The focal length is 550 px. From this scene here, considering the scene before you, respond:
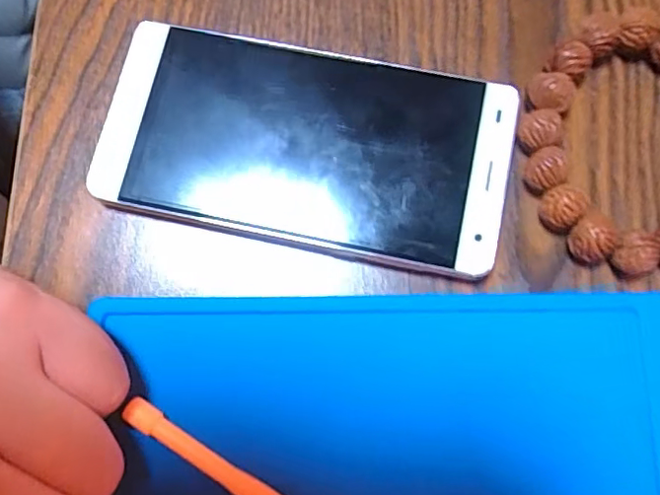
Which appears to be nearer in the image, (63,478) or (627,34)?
(63,478)

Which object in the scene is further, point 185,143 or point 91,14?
point 91,14

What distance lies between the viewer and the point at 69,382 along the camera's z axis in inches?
6.21

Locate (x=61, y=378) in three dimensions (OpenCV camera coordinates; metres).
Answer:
(-0.076, 0.037, 0.157)

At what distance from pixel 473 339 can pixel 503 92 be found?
0.087 meters

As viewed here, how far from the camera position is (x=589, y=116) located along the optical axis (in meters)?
0.203

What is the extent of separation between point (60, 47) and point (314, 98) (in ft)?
0.341

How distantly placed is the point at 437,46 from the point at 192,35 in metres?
0.092

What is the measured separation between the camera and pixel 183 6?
21.9 cm

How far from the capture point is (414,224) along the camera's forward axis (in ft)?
0.614

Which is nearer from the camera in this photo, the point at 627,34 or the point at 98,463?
the point at 98,463

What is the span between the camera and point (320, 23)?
21.4cm

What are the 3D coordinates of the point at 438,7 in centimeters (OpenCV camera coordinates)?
(4.2, -9.3, 21.4)

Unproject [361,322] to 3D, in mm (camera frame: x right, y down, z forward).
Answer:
(11, 26, 190)

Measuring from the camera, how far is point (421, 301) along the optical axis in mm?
189

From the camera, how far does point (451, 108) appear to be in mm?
194

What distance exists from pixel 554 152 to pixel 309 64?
92mm

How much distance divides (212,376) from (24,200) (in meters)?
0.096

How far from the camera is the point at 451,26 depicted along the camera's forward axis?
214 millimetres

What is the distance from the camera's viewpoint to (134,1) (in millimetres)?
220

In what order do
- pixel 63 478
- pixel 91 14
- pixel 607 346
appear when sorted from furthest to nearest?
pixel 91 14, pixel 607 346, pixel 63 478

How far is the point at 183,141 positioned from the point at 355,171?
62 millimetres

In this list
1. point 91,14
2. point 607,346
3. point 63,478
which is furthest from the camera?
point 91,14
